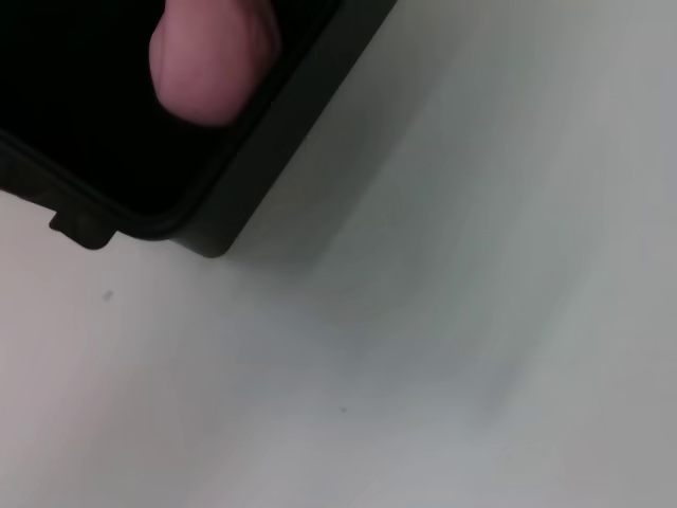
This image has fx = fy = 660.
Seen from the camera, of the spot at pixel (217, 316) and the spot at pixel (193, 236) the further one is the spot at pixel (217, 316).
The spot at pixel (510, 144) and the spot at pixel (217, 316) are 16.1 centimetres apart.
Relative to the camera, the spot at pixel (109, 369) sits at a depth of 30.4 centimetres.
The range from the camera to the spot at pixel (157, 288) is 30.6 centimetres.
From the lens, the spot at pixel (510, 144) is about 31.4 centimetres away.
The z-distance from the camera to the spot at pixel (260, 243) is 30.8 centimetres.
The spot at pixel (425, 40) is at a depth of 31.4 centimetres.
